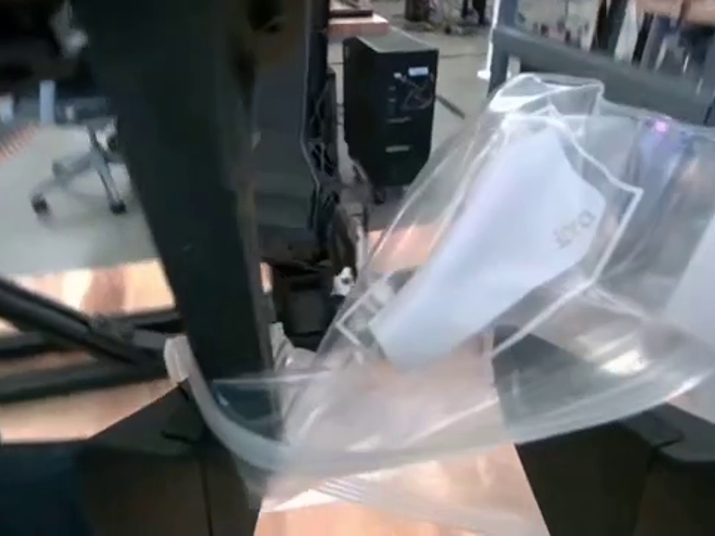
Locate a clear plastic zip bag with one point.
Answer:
(520, 253)

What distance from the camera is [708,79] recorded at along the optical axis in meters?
1.213

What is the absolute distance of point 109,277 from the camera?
0.529 metres

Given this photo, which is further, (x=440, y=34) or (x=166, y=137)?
(x=440, y=34)

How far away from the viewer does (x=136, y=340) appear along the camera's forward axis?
1.261ft

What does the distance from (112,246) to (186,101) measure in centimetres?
219.4

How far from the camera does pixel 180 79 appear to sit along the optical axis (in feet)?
0.201

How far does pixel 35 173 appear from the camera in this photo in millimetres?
2638

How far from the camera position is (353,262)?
1.307ft

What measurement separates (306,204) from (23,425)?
0.906ft

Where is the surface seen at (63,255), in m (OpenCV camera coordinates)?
(-1.208, -0.052, 1.970)

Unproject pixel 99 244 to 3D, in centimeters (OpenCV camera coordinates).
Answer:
(-109.1, -9.7, 202.9)

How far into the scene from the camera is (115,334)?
374 millimetres

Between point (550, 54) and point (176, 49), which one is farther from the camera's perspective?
point (550, 54)

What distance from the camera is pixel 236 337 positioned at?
76 mm

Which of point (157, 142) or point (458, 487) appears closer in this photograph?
point (157, 142)

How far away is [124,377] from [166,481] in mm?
388

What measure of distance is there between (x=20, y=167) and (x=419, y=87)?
2.302 m
